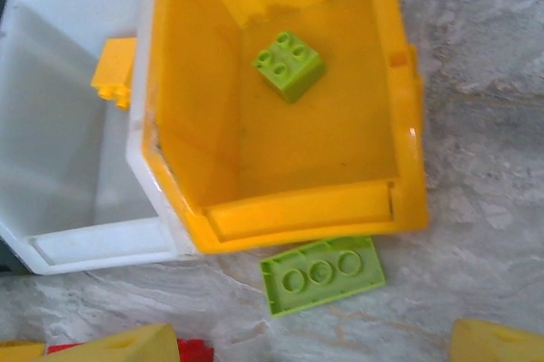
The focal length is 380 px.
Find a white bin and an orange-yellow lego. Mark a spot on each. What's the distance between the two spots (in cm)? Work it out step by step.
White bin: pixel (67, 159), depth ~ 26.0 cm
Orange-yellow lego: pixel (114, 71), depth ~ 26.1 cm
Difference across the image ~ 6.9 cm
Depth difference = 26.1 - 26.0 = 0.1 cm
Straight-line distance = sqrt(difference across the image**2 + depth difference**2) = sqrt(6.9**2 + 0.1**2) = 6.9 cm
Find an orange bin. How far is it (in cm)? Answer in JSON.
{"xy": [318, 215], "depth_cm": 17.9}
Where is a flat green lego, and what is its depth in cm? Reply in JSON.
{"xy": [323, 272], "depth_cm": 20.2}
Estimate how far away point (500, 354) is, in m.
0.071
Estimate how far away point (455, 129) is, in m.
0.209
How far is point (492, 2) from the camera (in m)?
0.222
